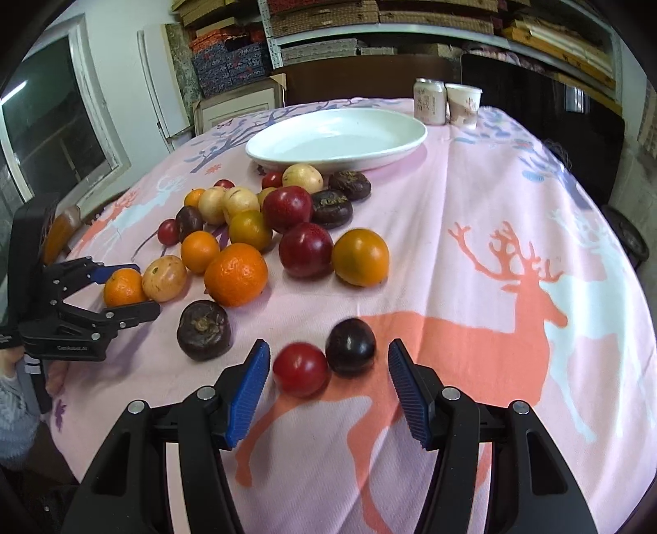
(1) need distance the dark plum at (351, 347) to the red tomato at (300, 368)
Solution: 2.6cm
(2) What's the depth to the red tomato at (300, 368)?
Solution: 11.3cm
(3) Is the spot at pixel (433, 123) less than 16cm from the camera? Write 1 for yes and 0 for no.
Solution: 0
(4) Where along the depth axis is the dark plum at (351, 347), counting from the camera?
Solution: 11.7cm
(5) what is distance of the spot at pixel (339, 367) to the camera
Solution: 12.0cm
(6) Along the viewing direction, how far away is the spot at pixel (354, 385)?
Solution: 12.6cm
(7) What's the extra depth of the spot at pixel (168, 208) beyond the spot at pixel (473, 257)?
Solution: 14.6cm
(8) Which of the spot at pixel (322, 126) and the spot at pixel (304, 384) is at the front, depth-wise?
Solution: the spot at pixel (304, 384)
